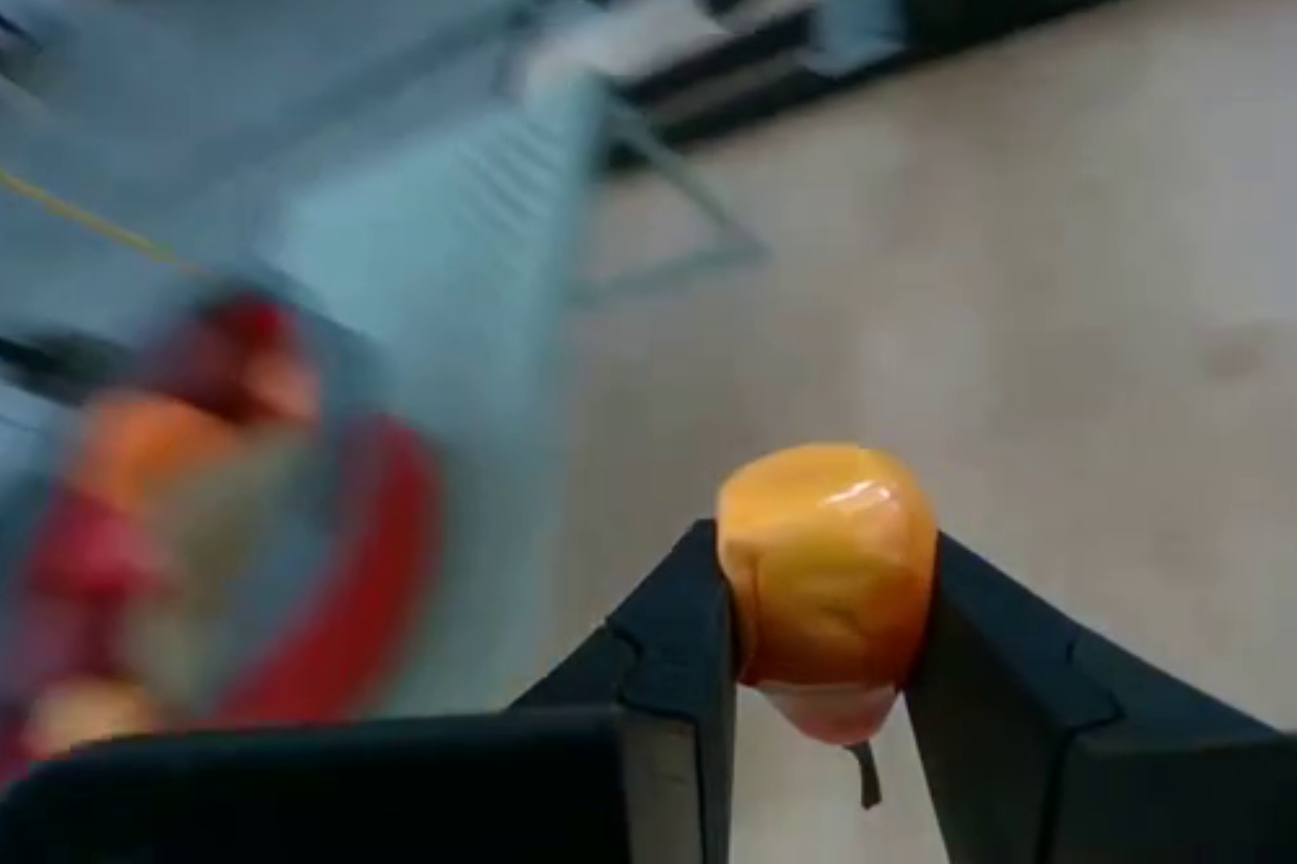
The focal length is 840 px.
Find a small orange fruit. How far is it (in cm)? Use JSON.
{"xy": [828, 574], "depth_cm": 8.6}
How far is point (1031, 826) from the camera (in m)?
0.064
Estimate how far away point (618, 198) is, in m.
0.603
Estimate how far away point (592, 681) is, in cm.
6.5
